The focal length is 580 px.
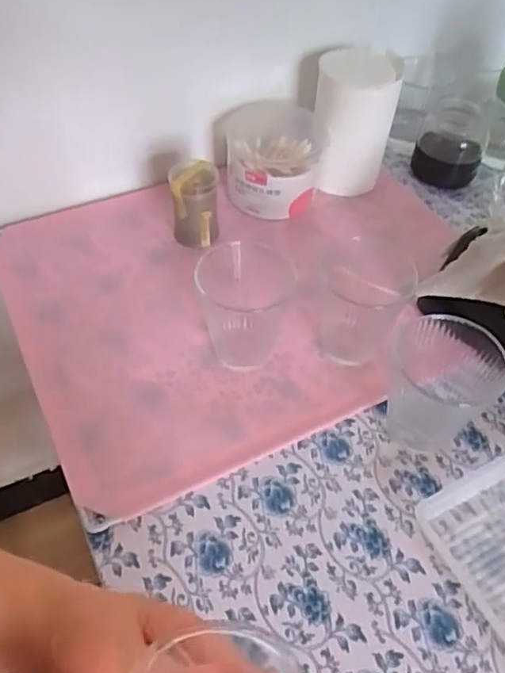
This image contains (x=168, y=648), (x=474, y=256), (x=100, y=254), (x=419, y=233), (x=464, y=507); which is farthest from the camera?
(x=419, y=233)

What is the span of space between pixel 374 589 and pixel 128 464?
0.615ft

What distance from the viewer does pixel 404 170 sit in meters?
0.699

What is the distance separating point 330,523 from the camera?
1.341 ft

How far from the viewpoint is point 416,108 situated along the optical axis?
2.332ft

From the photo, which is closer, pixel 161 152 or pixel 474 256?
pixel 474 256

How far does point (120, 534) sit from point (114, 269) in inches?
9.68

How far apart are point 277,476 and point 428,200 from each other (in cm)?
39.1

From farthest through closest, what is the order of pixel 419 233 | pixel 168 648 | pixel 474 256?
pixel 419 233, pixel 474 256, pixel 168 648

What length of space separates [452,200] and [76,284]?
0.426 meters

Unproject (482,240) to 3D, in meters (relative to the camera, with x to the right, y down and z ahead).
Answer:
(0.187, -0.078, 0.476)

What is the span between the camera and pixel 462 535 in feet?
1.341

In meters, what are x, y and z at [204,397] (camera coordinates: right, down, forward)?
(-0.038, 0.049, 0.466)

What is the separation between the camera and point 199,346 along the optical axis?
496 millimetres

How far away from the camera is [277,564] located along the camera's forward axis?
0.388 m

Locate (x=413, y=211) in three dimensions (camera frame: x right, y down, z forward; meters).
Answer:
(0.178, -0.139, 0.645)

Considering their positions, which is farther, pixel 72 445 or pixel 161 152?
pixel 161 152

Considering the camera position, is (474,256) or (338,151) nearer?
(474,256)

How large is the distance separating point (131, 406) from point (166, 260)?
0.544ft

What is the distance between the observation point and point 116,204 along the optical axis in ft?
1.935

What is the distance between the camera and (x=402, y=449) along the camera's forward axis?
17.68 inches

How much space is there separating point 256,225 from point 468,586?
384 millimetres

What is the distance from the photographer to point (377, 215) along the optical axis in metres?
0.637
